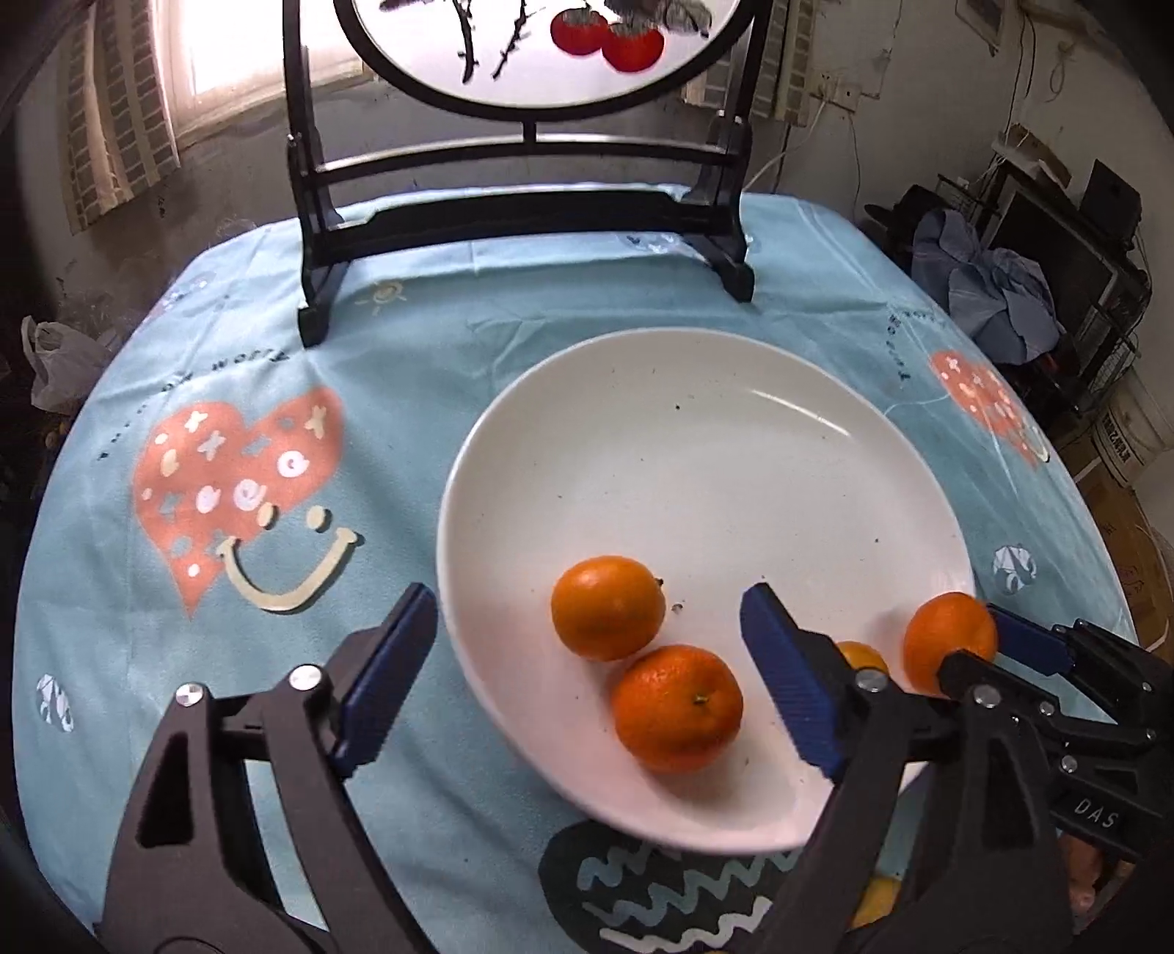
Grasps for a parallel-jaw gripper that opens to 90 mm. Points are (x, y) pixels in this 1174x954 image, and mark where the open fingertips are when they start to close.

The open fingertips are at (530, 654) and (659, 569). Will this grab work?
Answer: Yes

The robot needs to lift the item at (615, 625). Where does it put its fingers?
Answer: [[553, 681], [721, 652]]

